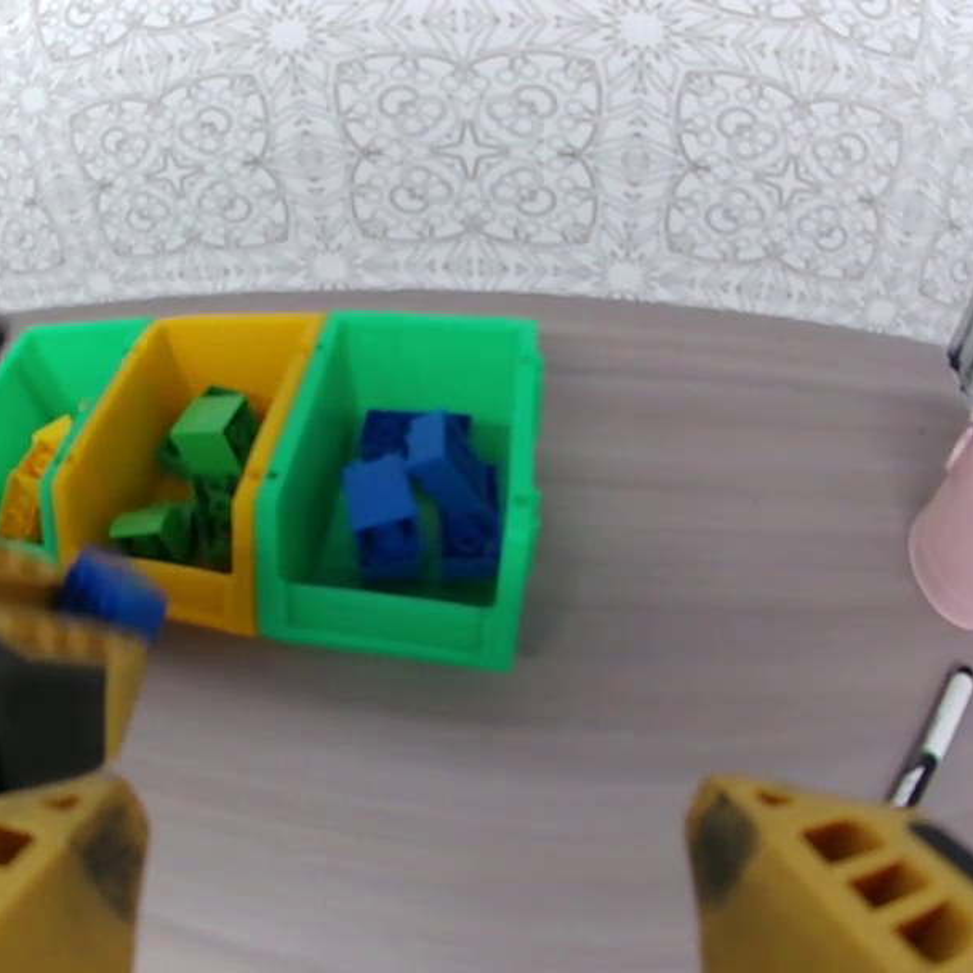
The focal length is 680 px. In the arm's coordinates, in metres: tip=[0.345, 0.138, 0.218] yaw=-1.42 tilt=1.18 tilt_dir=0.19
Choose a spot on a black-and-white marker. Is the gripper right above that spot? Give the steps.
Black-and-white marker: pixel (951, 704)
Spot straight below the gripper: (485, 908)
Error right in the image ≈ 0.261 m
Error up in the image ≈ 0.053 m
Image right, in the arm's axes = (cos(yaw), sin(yaw)) = (cos(-1.42), sin(-1.42)) = (0.150, -0.989)
Image up, in the arm's axes = (-sin(yaw), cos(yaw)) = (0.989, 0.150)
Move = error right × image right + error up × image up = 0.261 × (0.150, -0.989) + 0.053 × (0.989, 0.150) = (0.092, -0.250) m
New position = tip + move = (0.345, 0.138) + (0.092, -0.250) = (0.437, -0.112) m
Length of the move = √(0.092² + (-0.250)²) = 0.266 m
Lined up (within 0.02 m)? 0.266 ≥ 0.02, so no
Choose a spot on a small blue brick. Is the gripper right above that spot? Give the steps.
Small blue brick: pixel (106, 592)
Spot straight below the gripper: (485, 908)
Error right in the image ≈ -0.106 m
Error up in the image ≈ 0.078 m
Image right, in the arm's axes = (cos(yaw), sin(yaw)) = (cos(-1.42), sin(-1.42)) = (0.150, -0.989)
Image up, in the arm's axes = (-sin(yaw), cos(yaw)) = (0.989, 0.150)
Move = error right × image right + error up × image up = -0.106 × (0.150, -0.989) + 0.078 × (0.989, 0.150) = (0.061, 0.117) m
New position = tip + move = (0.345, 0.138) + (0.061, 0.117) = (0.406, 0.255) m
Length of the move = √(0.061² + 0.117²) = 0.132 m
Lined up (within 0.02 m)? 0.132 ≥ 0.02, so no
